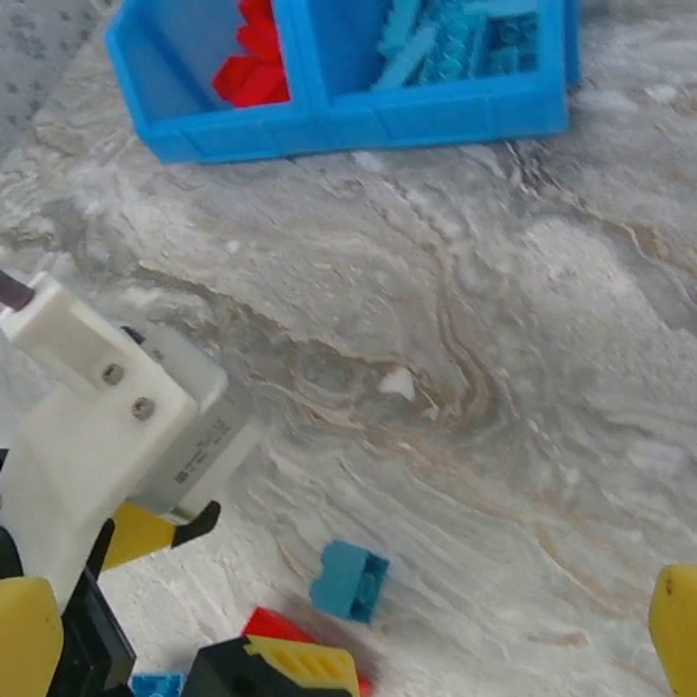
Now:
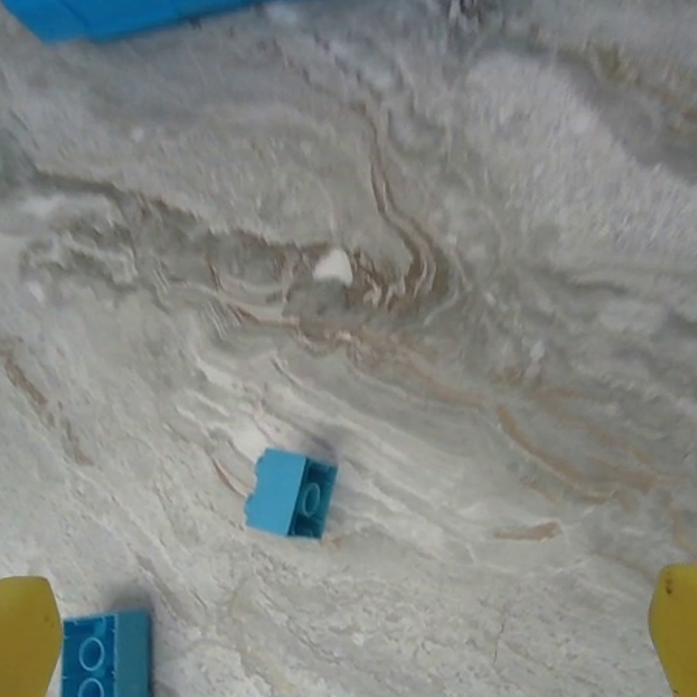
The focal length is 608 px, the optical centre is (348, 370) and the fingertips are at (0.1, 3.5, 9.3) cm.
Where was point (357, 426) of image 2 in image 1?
[411, 526]
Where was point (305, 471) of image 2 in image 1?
[365, 564]
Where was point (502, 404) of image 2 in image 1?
[539, 521]
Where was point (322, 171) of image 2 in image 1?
[393, 299]
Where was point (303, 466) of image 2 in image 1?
[364, 559]
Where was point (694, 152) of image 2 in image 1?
out of view
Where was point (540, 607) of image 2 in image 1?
out of view
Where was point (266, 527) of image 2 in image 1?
[325, 609]
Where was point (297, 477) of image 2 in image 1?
[359, 568]
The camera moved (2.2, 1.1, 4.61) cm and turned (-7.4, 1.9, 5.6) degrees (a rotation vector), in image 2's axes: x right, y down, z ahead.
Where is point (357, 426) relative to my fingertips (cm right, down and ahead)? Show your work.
In image 1: (411, 526)
Lens distortion: small
With the camera's turn undone = (411, 526) rotated by (7.4, -1.9, -5.6) degrees = (400, 439)
Disparity in x = 400 - 357 = 43 px
Pixels from centre = 400 - 348 = 52 px
Depth = (focal length * move right - pixels from centre * move ahead) / disparity = (608 * 2.2 - 52 * 4.61) / 43 = (1337.6 - 239.72) / 43 = 1097.88 / 43 = 25.5 cm
Right of the camera = (x - centre x) * depth / focal length = (357 - 348) * 25.5 / 608 = 0.4 cm
Down from the camera = (y - centre y) * depth / focal length = (426 - 370) * 25.5 / 608 = 2.3 cm
From the fingertips = (right, down, depth) - fingertips = (0.4, 2.3, 25.5) - (0.1, 3.5, 9.3) = (0.3, -1.2, 16.2) cm
Between the fingers? no
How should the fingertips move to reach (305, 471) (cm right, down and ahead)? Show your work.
In image 1: (365, 564)
Lens distortion: small
With the camera's turn undone = (365, 564) rotated by (7.4, -1.9, -5.6) degrees = (359, 479)
Disparity in x = 359 - 305 = 54 px
Pixels from centre = 359 - 348 = 11 px
Depth = (focal length * move right - pixels from centre * move ahead) / disparity = (608 * 2.2 - 11 * 4.61) / 54 = (1337.6 - 50.71) / 54 = 1286.89 / 54 = 23.8 cm
Right of the camera = (x - centre x) * depth / focal length = (305 - 348) * 23.8 / 608 = -1.7 cm
Down from the camera = (y - centre y) * depth / focal length = (471 - 370) * 23.8 / 608 = 4.0 cm
From the fingertips = (right, down, depth) - fingertips = (-1.7, 4.0, 23.8) - (0.1, 3.5, 9.3) = (-1.8, 0.5, 14.5) cm
Between the fingers? no
